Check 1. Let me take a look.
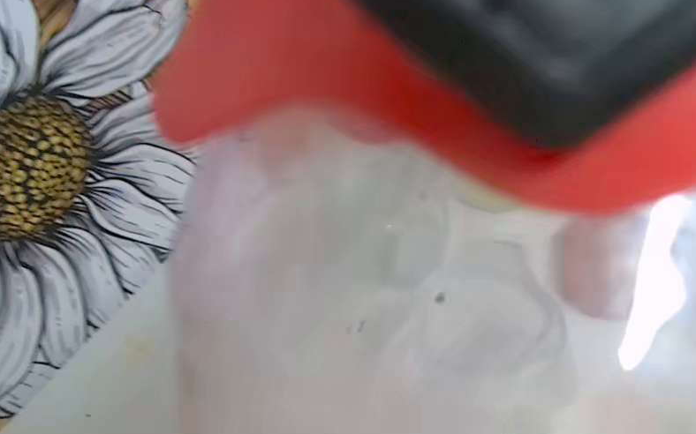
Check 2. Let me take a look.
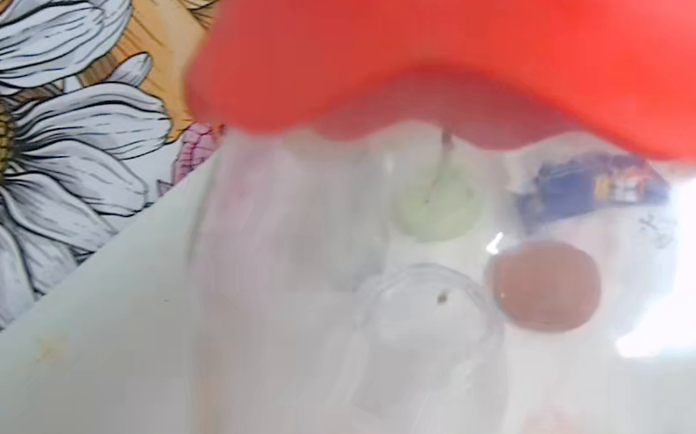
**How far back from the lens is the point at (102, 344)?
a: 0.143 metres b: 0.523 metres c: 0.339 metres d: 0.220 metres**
b

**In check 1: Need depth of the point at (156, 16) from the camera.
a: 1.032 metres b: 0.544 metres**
b

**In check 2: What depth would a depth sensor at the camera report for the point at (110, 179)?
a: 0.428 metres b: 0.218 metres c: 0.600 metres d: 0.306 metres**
c

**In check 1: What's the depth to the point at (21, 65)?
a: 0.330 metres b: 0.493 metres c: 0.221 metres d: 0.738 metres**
b

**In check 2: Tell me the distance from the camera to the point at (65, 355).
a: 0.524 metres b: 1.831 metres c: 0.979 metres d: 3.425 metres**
a

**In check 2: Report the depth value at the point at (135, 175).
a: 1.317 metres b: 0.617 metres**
b

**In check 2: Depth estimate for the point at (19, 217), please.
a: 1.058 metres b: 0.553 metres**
b

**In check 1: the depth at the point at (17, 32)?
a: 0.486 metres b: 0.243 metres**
a

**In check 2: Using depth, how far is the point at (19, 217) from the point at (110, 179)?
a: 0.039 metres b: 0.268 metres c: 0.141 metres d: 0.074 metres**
d

